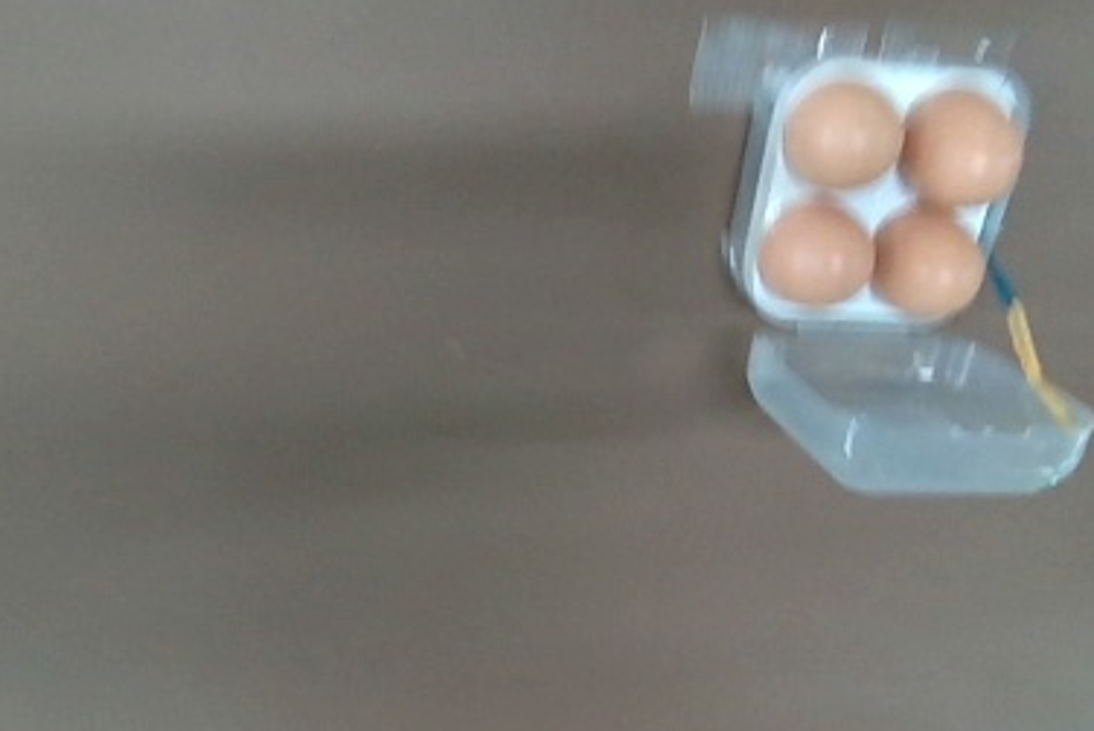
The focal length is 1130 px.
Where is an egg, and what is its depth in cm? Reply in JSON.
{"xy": [964, 149], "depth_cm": 42.9}
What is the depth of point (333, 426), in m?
0.486
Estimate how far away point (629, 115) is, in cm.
43.8
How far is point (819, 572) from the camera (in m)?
0.568
